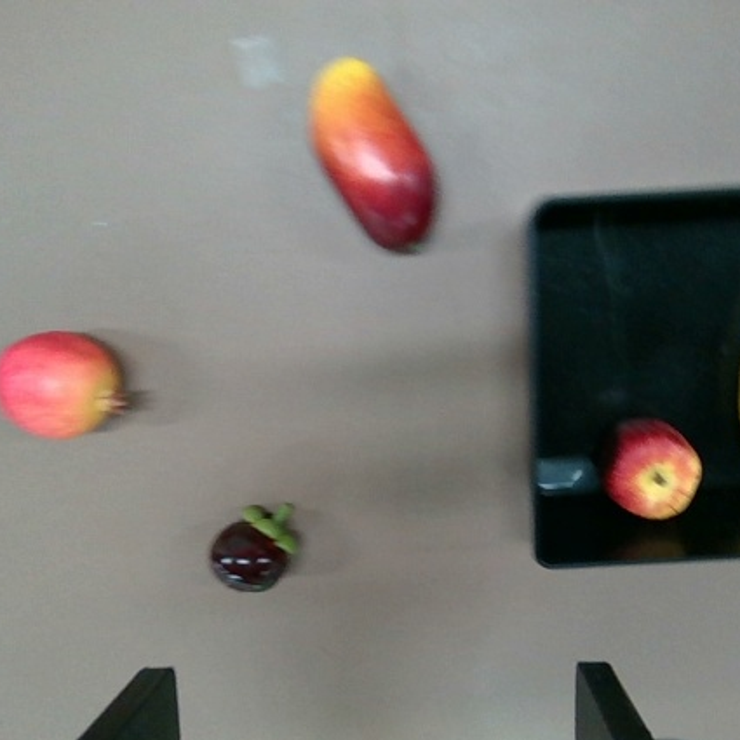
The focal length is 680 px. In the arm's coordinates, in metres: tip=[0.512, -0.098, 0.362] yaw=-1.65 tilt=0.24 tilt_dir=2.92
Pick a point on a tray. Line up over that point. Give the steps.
Tray: at (627, 314)
Where the gripper would land: (425, 352)
Gap right in the picture ≈ 0.151 m
Gap up in the picture ≈ 0.027 m
Picture right, in the arm's axes = (cos(yaw), sin(yaw)) = (cos(-1.65), sin(-1.65)) = (-0.079, -0.997)
Picture up, in the arm's axes = (-sin(yaw), cos(yaw)) = (0.997, -0.079)
Move = gap right · picture right + gap up · picture up = 0.151 · (-0.079, -0.997) + 0.027 · (0.997, -0.079) = (0.015, -0.153) m
New position = tip + move = (0.512, -0.098) + (0.015, -0.153) = (0.527, -0.251) m
Length of the move = √(0.015² + (-0.153)²) = 0.154 m
Lined up before the move (within 0.02 m)? 0.154 ≥ 0.02, so no
